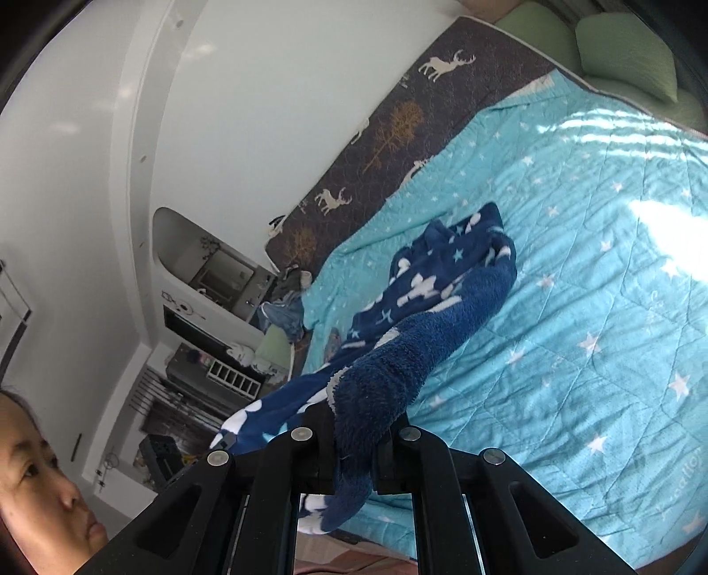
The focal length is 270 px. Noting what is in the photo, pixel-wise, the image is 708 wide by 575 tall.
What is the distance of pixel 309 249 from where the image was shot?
5.334ft

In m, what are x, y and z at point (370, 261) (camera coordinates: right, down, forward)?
(0.059, -0.207, 1.140)

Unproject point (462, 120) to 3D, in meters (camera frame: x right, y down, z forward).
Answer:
(0.413, -0.742, 0.817)

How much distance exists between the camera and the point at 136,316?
3.087m

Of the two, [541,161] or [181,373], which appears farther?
[181,373]

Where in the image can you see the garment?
(442, 283)

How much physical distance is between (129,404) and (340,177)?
5.189m

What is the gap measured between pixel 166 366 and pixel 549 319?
4.824 metres

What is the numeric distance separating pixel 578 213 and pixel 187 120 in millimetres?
2155

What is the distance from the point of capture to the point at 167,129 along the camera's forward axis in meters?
1.329

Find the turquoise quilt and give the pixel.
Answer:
(575, 309)

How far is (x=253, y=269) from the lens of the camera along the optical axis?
3.835m

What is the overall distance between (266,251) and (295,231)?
1.036ft

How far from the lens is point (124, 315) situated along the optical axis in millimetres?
2859

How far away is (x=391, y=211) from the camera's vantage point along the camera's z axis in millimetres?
1065

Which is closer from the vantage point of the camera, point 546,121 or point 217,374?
point 546,121

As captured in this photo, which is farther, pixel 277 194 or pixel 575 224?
pixel 277 194

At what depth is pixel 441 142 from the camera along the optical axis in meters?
0.907

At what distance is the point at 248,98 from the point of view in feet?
3.844
